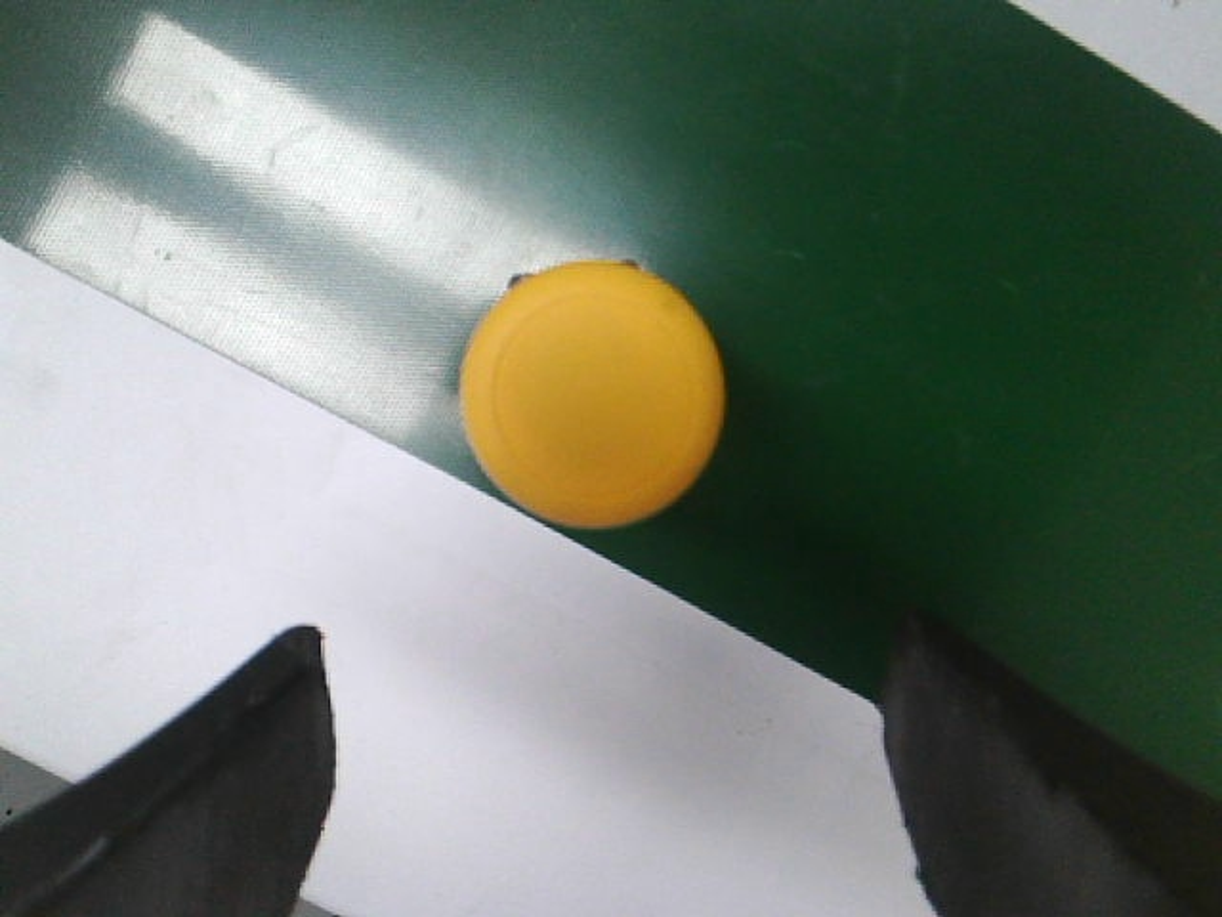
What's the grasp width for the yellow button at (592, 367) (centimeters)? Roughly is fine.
4 centimeters.
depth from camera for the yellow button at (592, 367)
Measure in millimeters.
140 millimeters.
